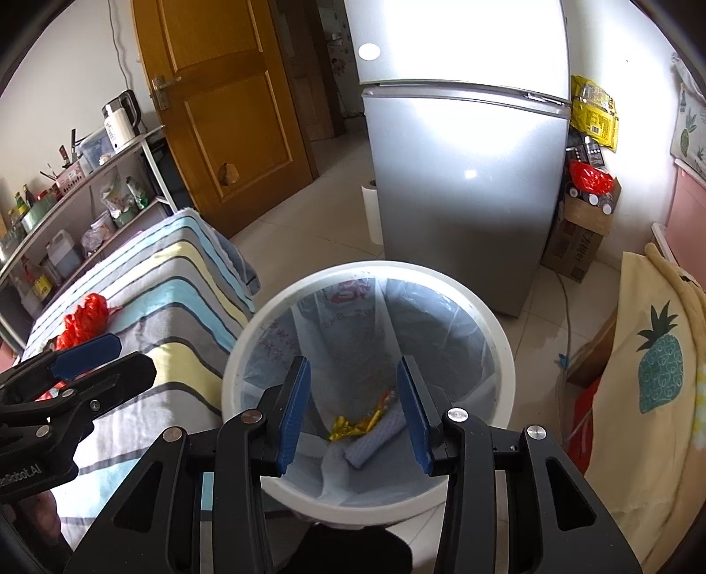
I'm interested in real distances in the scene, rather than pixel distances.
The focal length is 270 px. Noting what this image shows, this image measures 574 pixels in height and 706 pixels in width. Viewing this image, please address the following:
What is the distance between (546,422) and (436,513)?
349 mm

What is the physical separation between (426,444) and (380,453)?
28.6 centimetres

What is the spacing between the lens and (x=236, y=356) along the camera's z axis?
0.753 feet

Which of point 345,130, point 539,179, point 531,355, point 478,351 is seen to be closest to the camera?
point 478,351

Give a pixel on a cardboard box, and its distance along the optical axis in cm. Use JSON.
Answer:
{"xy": [578, 247], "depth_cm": 67.7}

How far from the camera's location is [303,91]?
214.1 cm

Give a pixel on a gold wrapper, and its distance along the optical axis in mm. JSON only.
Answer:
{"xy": [353, 426], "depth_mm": 340}

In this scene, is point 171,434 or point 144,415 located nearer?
point 171,434

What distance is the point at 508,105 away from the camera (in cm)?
34.6

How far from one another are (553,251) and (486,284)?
37.3 cm

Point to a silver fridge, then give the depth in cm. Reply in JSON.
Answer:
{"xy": [467, 176], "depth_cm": 51.4}

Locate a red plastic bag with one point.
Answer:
(86, 319)

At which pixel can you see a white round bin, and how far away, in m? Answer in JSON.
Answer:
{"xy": [498, 326], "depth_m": 0.201}

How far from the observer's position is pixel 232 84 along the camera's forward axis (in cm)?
95.1

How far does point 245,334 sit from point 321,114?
2.895 m

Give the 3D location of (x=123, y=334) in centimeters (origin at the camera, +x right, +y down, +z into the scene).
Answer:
(-25.2, 4.1, 21.9)

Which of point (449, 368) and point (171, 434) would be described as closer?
point (171, 434)

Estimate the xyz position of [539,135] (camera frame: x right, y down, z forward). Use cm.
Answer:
(34.8, -30.0, 34.5)

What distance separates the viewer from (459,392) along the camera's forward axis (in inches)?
10.74

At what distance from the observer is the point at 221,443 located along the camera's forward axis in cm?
6.3

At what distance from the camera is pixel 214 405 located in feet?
0.663

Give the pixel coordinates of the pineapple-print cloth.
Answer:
(652, 375)

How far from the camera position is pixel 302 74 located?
6.580ft
